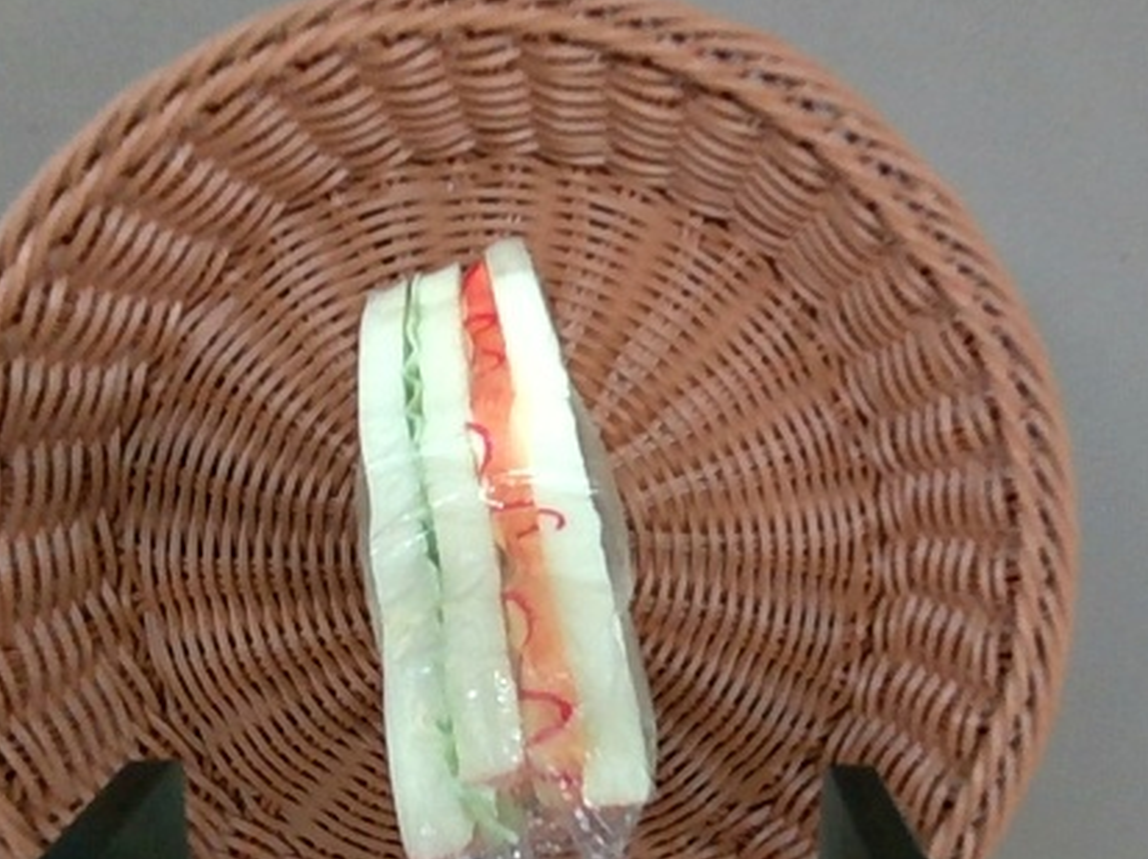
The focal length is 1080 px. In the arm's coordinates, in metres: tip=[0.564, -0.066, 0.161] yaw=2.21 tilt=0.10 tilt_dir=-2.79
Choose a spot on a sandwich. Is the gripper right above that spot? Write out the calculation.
Sandwich: pixel (487, 562)
Where the gripper would land: (519, 703)
Gap right in the image ≈ -0.007 m
Gap up in the image ≈ 0.025 m
Image right, in the arm's axes = (cos(yaw), sin(yaw)) = (cos(2.21), sin(2.21)) = (-0.597, 0.803)
Image up, in the arm's axes = (-sin(yaw), cos(yaw)) = (-0.803, -0.597)
Move = gap right × image right + gap up × image up = -0.007 × (-0.597, 0.803) + 0.025 × (-0.803, -0.597) = (-0.016, -0.021) m
Goal = tip + move = (0.564, -0.066) + (-0.016, -0.021) = (0.548, -0.087) m
Distance to move = √((-0.016)² + (-0.021)²) = 0.026 m
Lined up (within 0.02 m)? 0.026 ≥ 0.02, so no
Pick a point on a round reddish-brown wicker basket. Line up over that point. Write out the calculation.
Round reddish-brown wicker basket: pixel (59, 371)
Where the gripper would land: (519, 703)
Gap right in the image ≈ -0.122 m
Gap up in the image ≈ 0.062 m
Image right, in the arm's axes = (cos(yaw), sin(yaw)) = (cos(2.21), sin(2.21)) = (-0.597, 0.803)
Image up, in the arm's axes = (-sin(yaw), cos(yaw)) = (-0.803, -0.597)
Move = gap right × image right + gap up × image up = -0.122 × (-0.597, 0.803) + 0.062 × (-0.803, -0.597) = (0.023, -0.135) m
Goal = tip + move = (0.564, -0.066) + (0.023, -0.135) = (0.587, -0.201) m
Distance to move = √(0.023² + (-0.135)²) = 0.137 m
Lined up already (within 0.02 m)? 0.137 ≥ 0.02, so no
